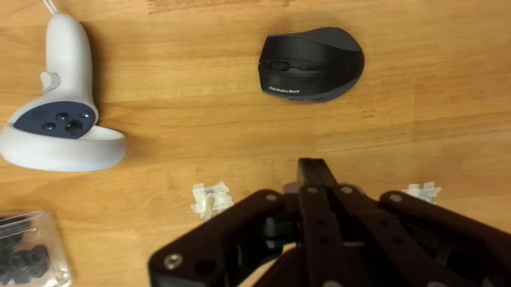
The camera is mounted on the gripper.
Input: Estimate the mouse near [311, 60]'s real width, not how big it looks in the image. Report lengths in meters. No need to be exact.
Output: approx. 0.06 metres
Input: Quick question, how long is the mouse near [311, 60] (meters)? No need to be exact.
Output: approx. 0.10 metres
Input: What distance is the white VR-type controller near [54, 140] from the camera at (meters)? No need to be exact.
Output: approx. 0.22 metres
